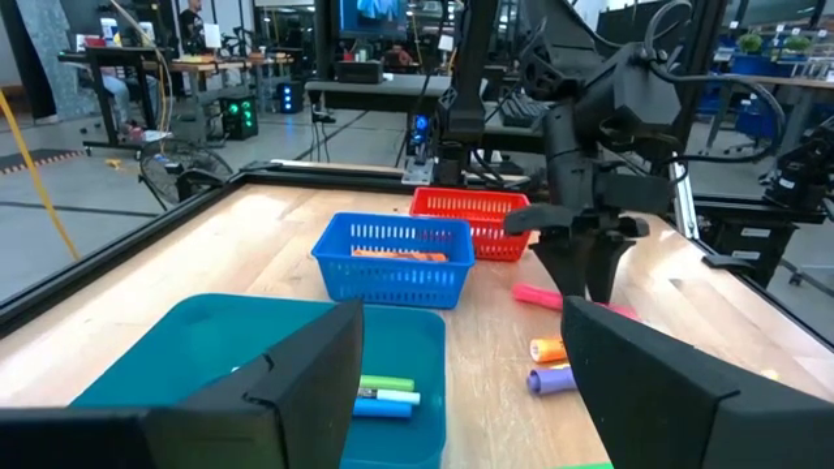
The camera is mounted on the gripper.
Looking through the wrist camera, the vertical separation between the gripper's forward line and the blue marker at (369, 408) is 14 centimetres down.
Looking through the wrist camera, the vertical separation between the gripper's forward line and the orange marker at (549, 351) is 15 centimetres down.
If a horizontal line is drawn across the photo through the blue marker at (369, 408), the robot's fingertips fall above it.
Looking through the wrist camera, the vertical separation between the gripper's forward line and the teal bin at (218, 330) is 11 centimetres down.
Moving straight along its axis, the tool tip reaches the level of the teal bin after 17 centimetres.
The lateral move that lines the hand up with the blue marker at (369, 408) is 4 centimetres left.
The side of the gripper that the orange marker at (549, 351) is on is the right.
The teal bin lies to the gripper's left.
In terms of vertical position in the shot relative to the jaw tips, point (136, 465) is further down.
